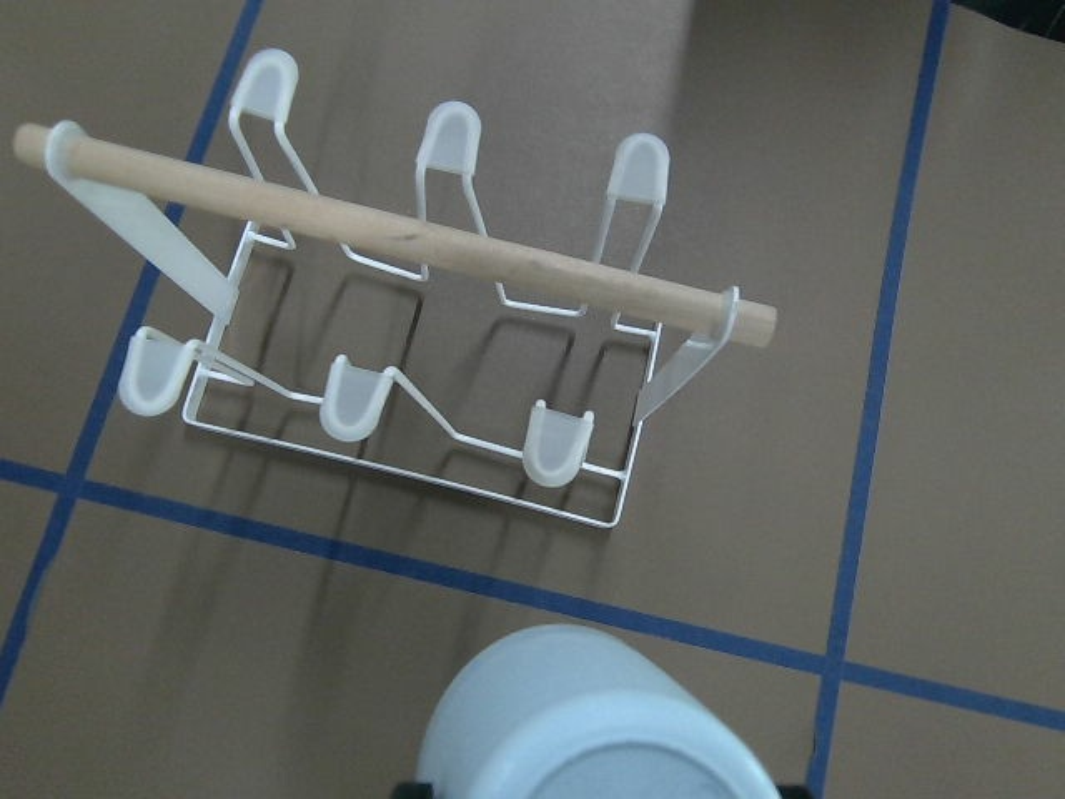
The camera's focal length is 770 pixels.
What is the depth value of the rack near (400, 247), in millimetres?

242 millimetres

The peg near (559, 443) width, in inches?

0.8 inches

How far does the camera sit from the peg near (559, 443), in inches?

9.7 inches

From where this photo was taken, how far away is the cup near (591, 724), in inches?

5.7 inches

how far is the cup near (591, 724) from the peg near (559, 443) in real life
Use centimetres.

11.3 centimetres

